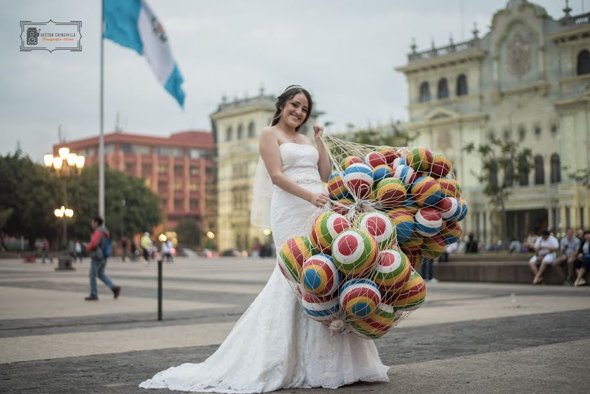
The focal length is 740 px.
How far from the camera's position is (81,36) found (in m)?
7.96

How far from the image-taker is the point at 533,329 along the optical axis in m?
8.43

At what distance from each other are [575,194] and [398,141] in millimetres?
16824

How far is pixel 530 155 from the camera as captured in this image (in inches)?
1880

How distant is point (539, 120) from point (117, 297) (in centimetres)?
4955

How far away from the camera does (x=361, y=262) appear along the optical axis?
4578mm

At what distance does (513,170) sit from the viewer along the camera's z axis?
48.4m

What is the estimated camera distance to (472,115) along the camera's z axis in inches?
2410

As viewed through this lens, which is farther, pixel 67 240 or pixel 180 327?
pixel 67 240

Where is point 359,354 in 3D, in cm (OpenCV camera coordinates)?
(45, 110, 518)

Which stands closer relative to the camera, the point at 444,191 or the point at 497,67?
the point at 444,191

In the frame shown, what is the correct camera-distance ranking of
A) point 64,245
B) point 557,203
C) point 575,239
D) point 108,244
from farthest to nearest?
point 557,203 → point 64,245 → point 575,239 → point 108,244

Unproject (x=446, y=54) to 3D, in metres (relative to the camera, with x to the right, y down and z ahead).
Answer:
(13.02, -12.26, 63.66)

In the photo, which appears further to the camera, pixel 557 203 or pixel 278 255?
pixel 557 203

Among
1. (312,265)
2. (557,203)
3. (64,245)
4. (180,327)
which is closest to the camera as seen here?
(312,265)

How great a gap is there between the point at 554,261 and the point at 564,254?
0.97 feet

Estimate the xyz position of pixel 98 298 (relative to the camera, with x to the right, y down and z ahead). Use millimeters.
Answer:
(-3715, 1913, 13984)

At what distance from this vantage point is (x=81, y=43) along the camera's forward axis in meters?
7.94

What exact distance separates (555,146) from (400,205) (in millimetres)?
54895

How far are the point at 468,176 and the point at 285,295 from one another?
190 feet

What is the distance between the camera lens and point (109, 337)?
832 centimetres

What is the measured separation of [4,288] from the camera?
17.3 metres

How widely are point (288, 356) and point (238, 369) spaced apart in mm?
411
